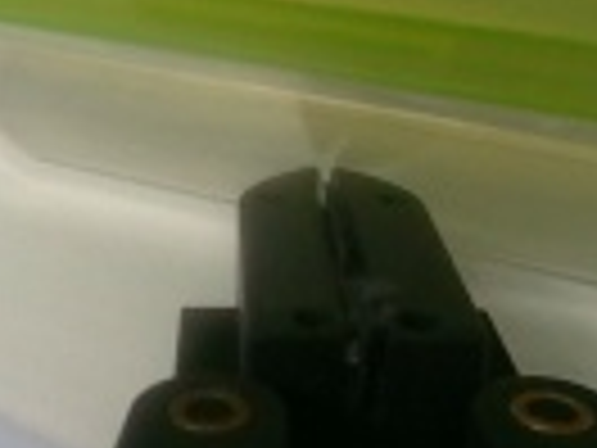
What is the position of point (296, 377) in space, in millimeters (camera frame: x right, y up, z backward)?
(0, -12, -77)

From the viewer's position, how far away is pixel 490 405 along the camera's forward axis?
73 mm

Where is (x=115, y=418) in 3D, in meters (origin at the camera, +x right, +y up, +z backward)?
(-0.022, -0.023, -0.117)

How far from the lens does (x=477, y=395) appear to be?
0.245ft

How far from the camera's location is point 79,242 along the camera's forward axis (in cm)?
13.2

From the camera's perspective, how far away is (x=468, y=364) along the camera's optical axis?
0.247 ft

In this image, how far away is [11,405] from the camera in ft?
0.399

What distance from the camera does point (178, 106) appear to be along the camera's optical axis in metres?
0.110

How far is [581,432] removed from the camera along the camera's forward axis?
7.1cm

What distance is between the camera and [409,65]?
6.9cm

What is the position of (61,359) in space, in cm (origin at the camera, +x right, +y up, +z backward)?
(-3.0, -1.7, -12.4)

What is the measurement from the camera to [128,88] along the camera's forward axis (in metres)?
0.110
